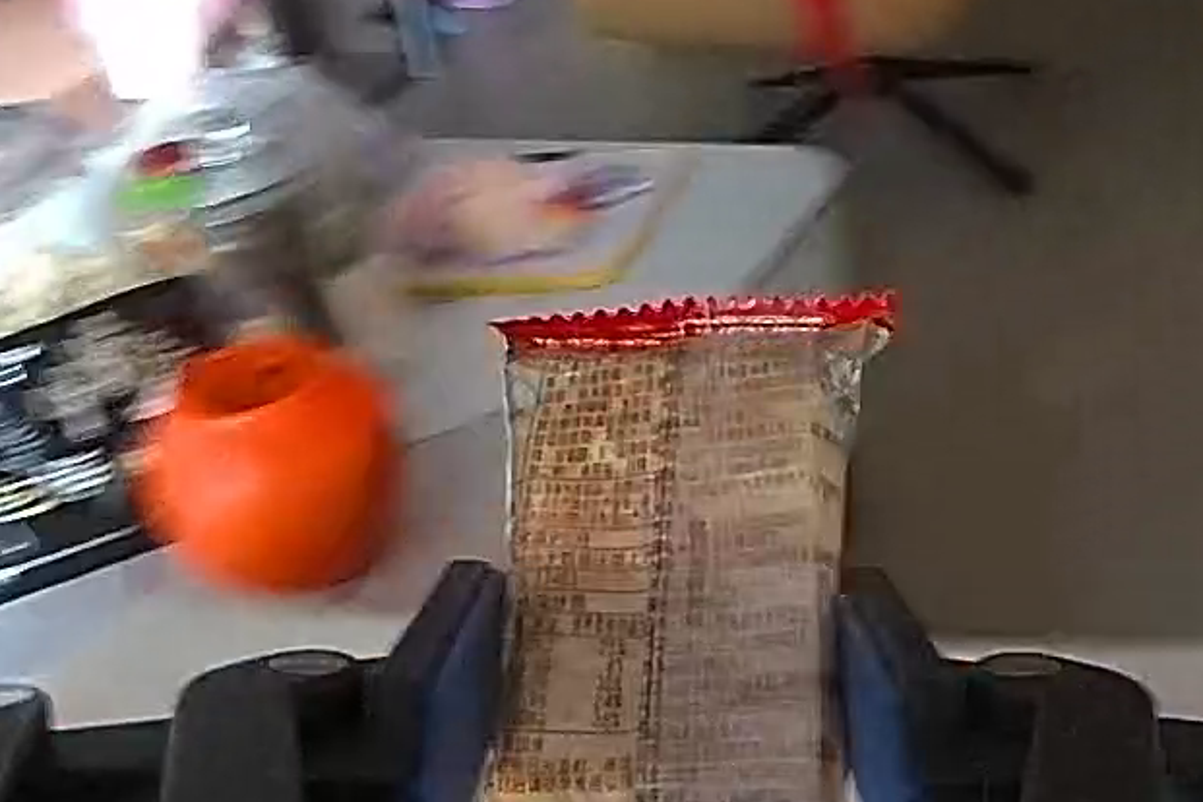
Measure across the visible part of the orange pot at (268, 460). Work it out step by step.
Physical size ≈ 14.5 cm
Edge pixels: (148, 445), (395, 480)
Size in the image = √((395 − 148)² + (480 − 445)²) = 249 px
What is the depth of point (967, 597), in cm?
135.8
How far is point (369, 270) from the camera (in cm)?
100.3
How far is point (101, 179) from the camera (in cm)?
92.7
